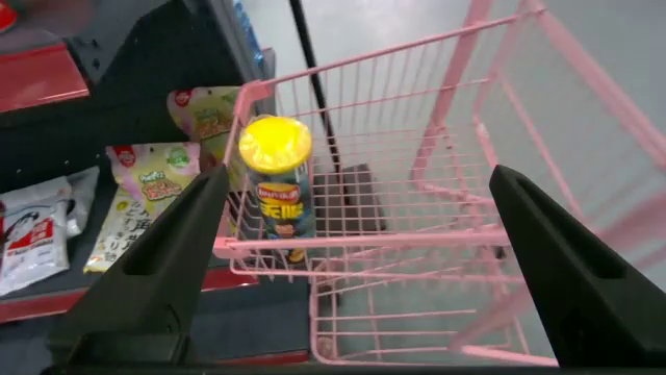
> Please work out how wide the yellow lid at x=276, y=139 is. (Unit: cm) Just the number.
6.8
> What depth would a depth sensor at the camera report for the yellow lid at x=276, y=139 in cm? Just the number.
32.0
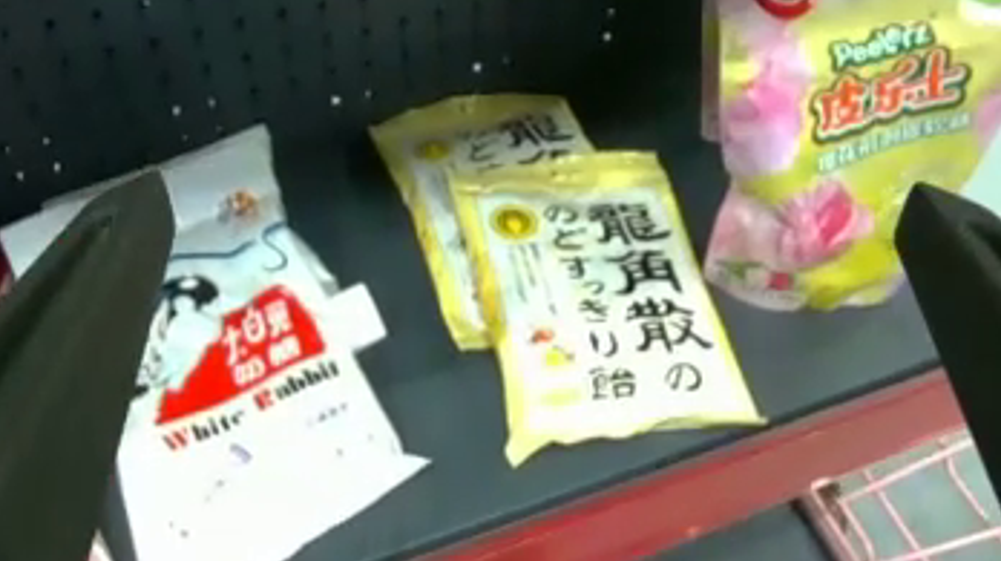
> Please work out how wide the yellow bag at x=608, y=338 is. (Unit: cm) Just the number.
11.9
> What depth would a depth sensor at the camera report for the yellow bag at x=608, y=338 in cm? Just the number.
48.4
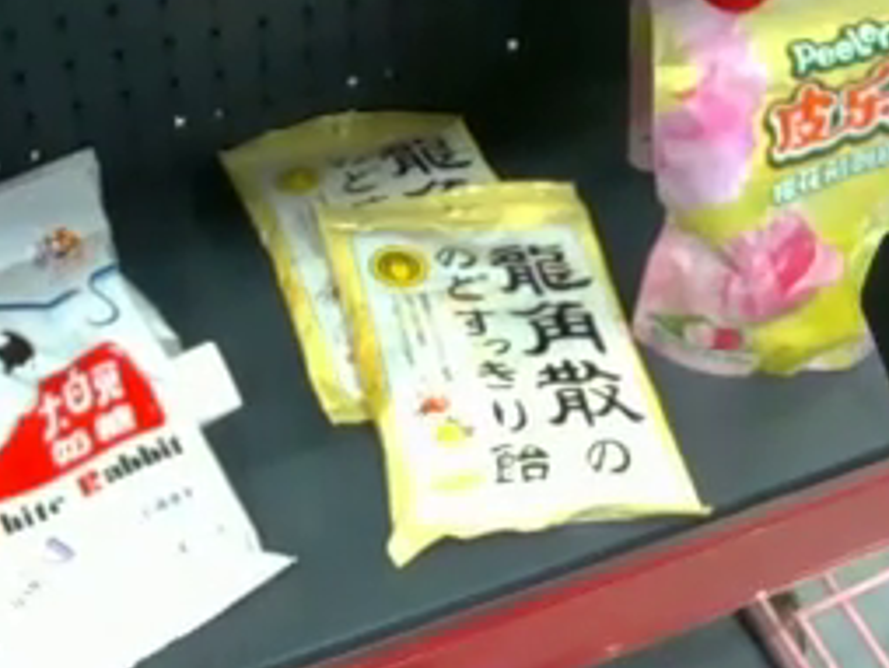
> What depth would a depth sensor at the camera report for the yellow bag at x=505, y=382 in cm? Just the number.
48.4
